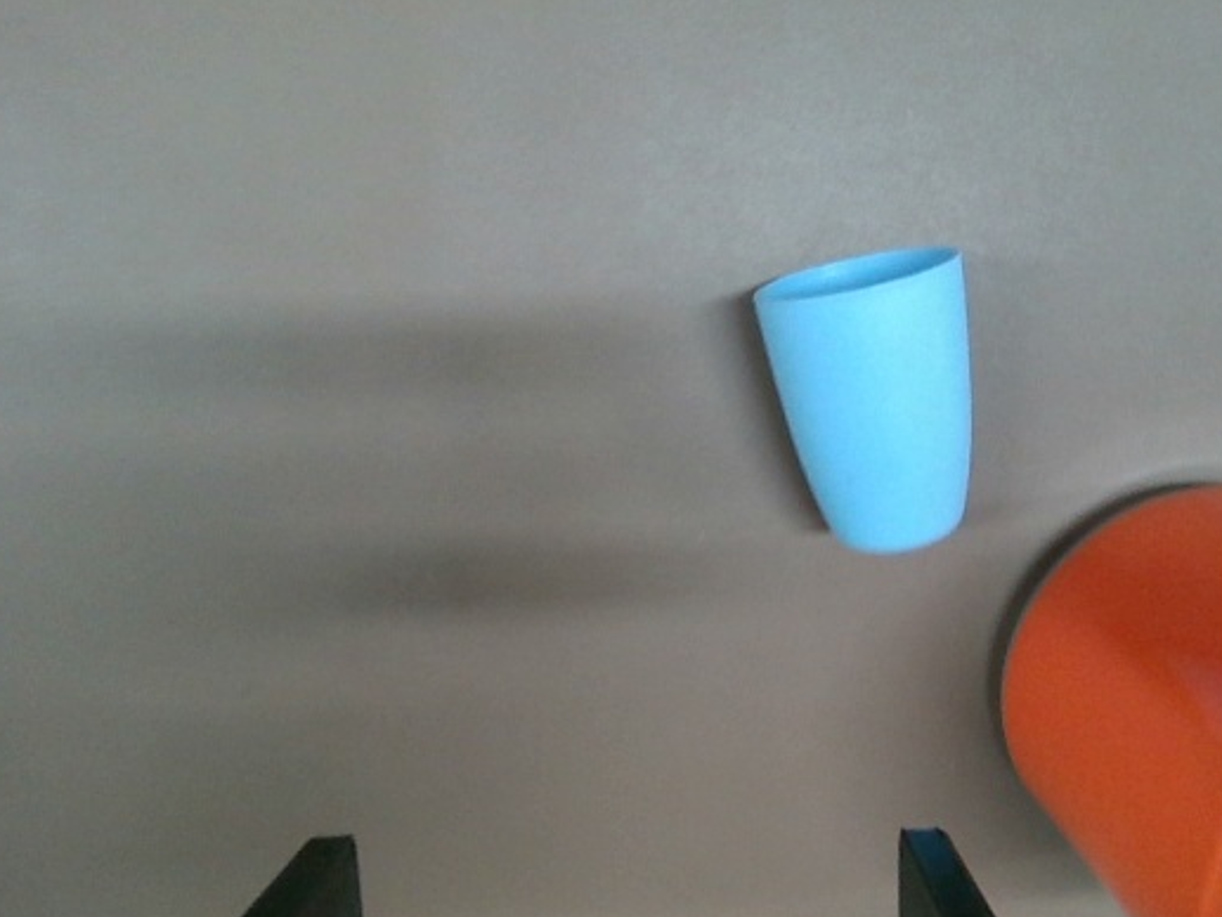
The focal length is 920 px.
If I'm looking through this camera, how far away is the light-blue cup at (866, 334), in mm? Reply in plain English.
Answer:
Along the camera's viewing axis, the light-blue cup at (866, 334) is 311mm out.
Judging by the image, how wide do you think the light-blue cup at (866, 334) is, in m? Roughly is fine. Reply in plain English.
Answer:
From the image, the width of the light-blue cup at (866, 334) is estimated at 0.07m.
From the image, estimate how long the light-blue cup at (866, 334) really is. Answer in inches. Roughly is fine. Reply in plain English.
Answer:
Physically, the light-blue cup at (866, 334) is about 5in in length.
